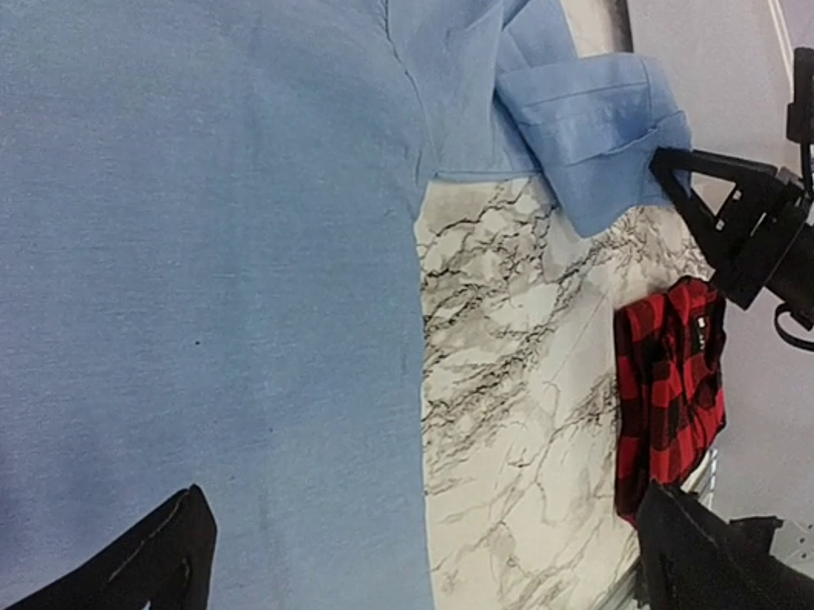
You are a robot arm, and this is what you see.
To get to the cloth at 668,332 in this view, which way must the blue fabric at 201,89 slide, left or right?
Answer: right
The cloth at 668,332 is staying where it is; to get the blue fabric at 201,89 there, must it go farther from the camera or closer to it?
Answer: farther
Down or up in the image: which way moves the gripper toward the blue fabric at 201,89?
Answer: up
